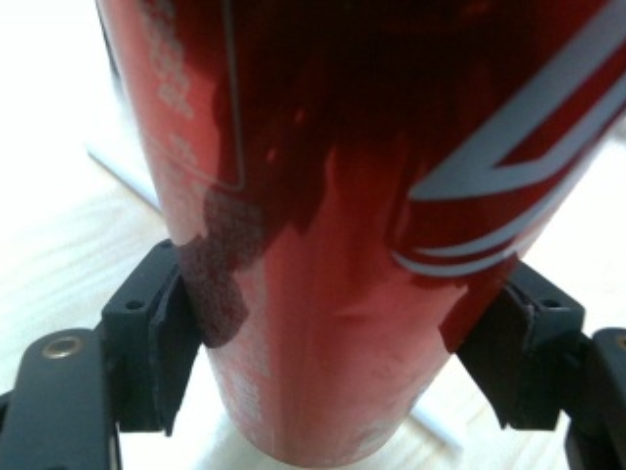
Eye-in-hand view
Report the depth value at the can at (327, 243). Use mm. About 48 mm.
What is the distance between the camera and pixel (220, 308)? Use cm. About 6.6 cm.
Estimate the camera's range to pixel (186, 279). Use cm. About 7.1 cm.
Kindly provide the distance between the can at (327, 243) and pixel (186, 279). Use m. About 0.034 m.
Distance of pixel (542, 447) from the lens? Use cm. About 16.7 cm.
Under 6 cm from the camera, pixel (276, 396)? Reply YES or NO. NO.
